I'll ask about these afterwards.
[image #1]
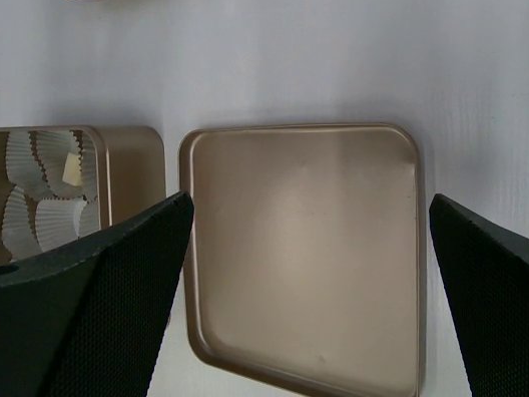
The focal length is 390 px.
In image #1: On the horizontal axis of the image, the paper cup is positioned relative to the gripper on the left.
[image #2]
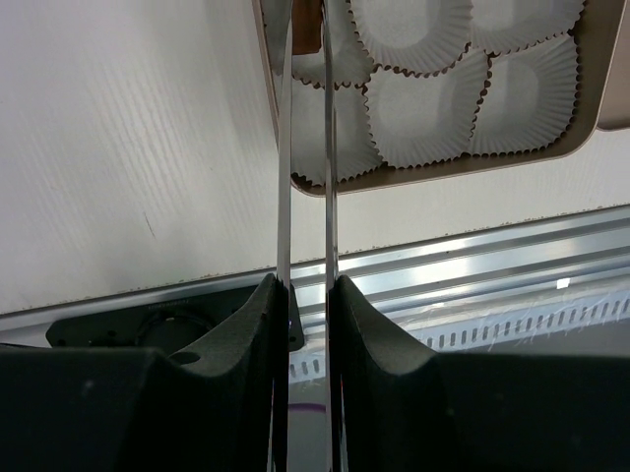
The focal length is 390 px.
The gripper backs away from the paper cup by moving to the left.
